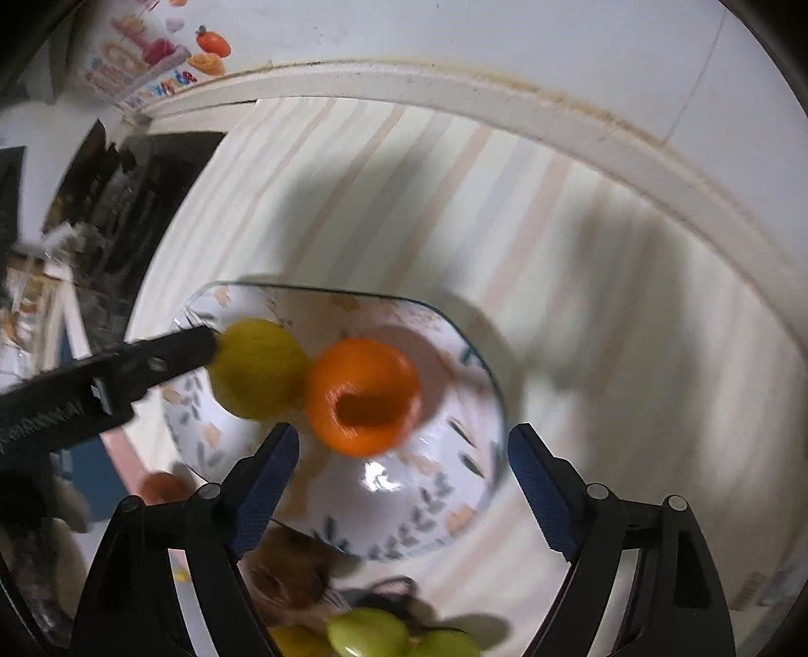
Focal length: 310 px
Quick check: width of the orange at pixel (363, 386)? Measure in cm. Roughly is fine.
About 6 cm
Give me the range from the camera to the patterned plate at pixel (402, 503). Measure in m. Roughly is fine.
About 0.17 m
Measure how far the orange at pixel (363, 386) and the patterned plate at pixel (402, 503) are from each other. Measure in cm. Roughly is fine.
About 9 cm
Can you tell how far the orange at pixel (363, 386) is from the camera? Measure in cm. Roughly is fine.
About 14 cm
